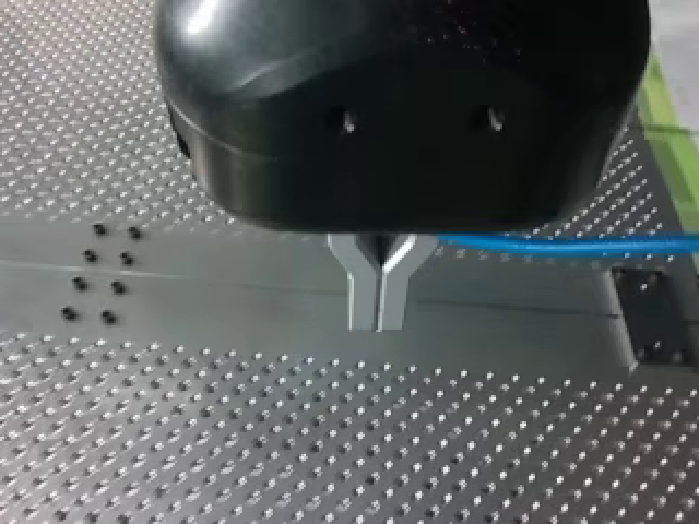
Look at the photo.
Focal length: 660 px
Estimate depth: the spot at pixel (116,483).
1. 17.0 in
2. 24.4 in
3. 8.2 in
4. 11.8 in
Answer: 1. 17.0 in
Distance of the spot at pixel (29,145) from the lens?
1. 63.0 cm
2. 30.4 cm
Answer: 1. 63.0 cm
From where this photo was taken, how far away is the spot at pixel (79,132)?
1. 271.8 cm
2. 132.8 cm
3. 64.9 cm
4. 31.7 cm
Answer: 3. 64.9 cm
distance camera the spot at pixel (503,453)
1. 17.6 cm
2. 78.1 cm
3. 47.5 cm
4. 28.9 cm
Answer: 3. 47.5 cm
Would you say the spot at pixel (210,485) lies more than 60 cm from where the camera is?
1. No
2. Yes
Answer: 1. No
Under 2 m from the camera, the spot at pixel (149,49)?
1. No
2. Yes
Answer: 2. Yes
